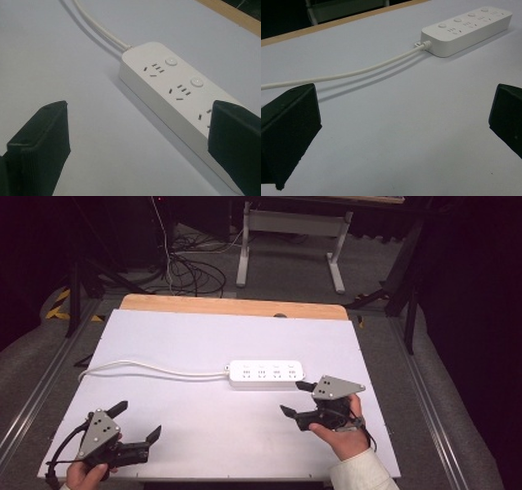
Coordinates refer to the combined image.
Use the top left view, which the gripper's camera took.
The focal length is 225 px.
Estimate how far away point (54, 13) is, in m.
0.386
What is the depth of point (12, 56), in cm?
30.7
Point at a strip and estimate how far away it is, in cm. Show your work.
Position in the image: (174, 88)
Opposite edges: (174, 132), (218, 87)
Size in pixels = √((218 - 174)² + (132 - 87)²) = 63 px
Real size ≈ 7.2 cm
Depth = focal length · real size / size in pixels = 225 · 7.2 / 63 = 25.7 cm
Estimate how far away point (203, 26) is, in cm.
39.6
